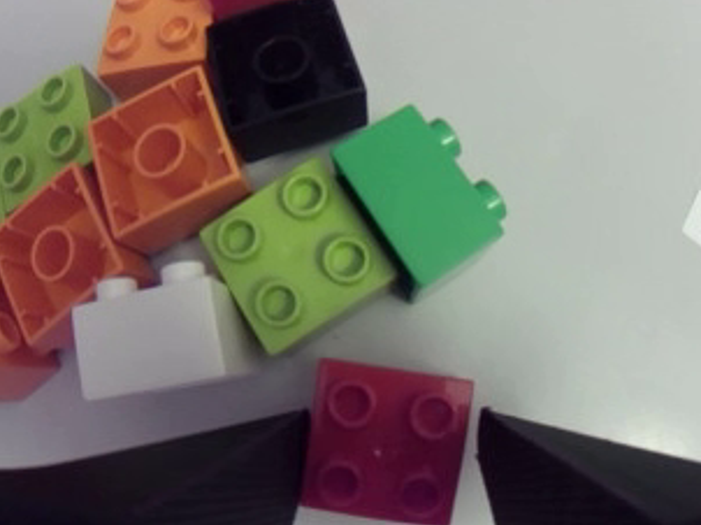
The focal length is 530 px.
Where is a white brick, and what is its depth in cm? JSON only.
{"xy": [156, 335], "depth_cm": 9.1}
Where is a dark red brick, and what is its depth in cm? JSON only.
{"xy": [388, 444], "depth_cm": 12.0}
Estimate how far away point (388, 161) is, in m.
0.098
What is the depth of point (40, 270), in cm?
10.2
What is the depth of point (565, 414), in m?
0.123
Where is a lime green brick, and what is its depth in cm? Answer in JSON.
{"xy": [288, 249], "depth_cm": 10.6}
